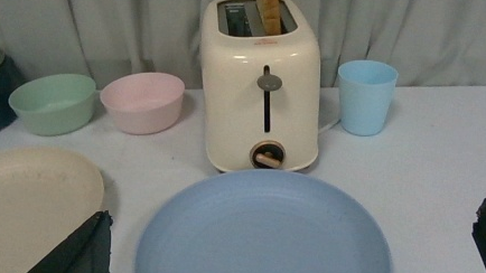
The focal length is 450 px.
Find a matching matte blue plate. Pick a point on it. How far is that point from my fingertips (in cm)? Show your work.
Where the fingertips would meet: pixel (274, 213), depth: about 10.0 cm
Matching matte blue plate: pixel (261, 267), depth: about 40.8 cm
Forward = object depth - fingertip depth = 40.8 - 10.0 = 30.8 cm
Right of the fingertips: about 1.3 cm
Down from the fingertips: about 11.9 cm
Total distance = sqrt(forward^2 + right^2 + down^2) = sqrt(30.8^2 + 1.3^2 + 11.9^2) = 33.0 cm
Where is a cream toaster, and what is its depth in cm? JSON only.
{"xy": [261, 92], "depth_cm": 46.5}
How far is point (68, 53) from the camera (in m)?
0.690
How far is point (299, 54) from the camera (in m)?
0.462
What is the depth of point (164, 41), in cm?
67.1
